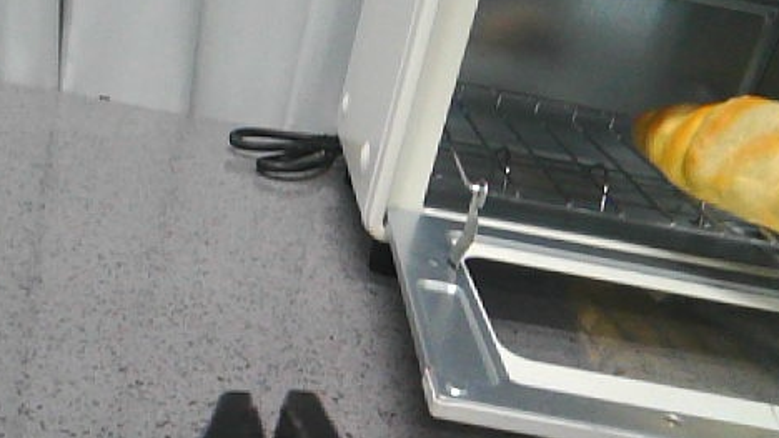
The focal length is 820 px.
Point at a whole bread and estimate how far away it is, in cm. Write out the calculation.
Pixel: (731, 152)
Edge pixels: (710, 202), (752, 97)
Size in pixels = √((752 - 710)² + (202 - 97)²) = 113 px
True size ≈ 5.5 cm
Depth = focal length × true size / size in pixels = 820 × 5.5 / 113 = 39.9 cm
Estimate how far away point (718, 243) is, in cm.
44.6
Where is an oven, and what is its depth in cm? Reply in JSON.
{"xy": [606, 277], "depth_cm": 38.4}
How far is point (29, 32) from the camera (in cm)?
64.5
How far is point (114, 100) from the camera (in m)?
0.667
